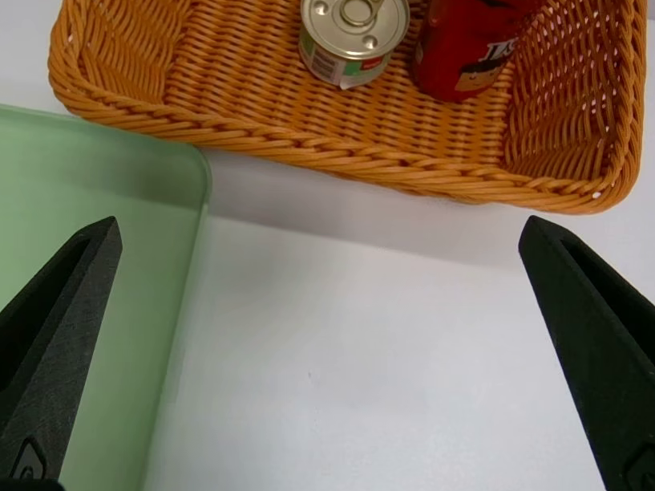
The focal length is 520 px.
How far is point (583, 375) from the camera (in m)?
0.092
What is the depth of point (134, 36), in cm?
30.7
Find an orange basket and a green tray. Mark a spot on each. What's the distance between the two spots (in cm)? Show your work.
Orange basket: pixel (178, 69), depth ~ 34.0 cm
Green tray: pixel (54, 171), depth ~ 33.1 cm
Difference in the image plane ~ 10.3 cm
Depth difference = 34.0 - 33.1 = 0.9 cm
Total distance = sqrt(difference in the image plane**2 + depth difference**2) = sqrt(10.3**2 + 0.9**2) = 10.3 cm
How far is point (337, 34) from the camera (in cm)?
30.7
